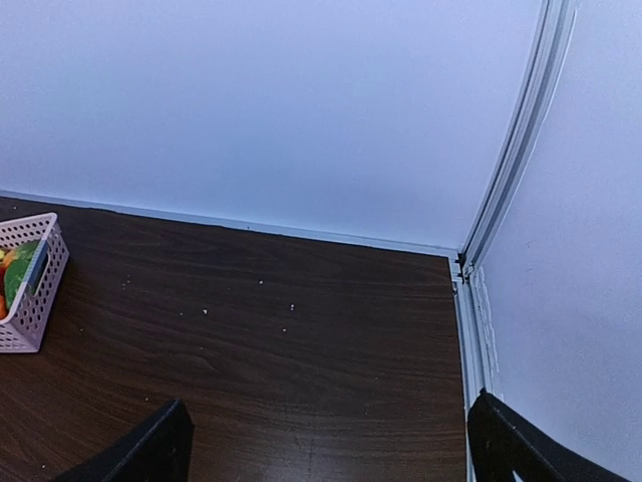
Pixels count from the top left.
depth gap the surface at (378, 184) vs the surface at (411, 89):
9.5 centimetres.
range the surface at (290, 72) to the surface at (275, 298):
28.9 centimetres.
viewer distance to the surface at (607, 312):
20.4 centimetres.
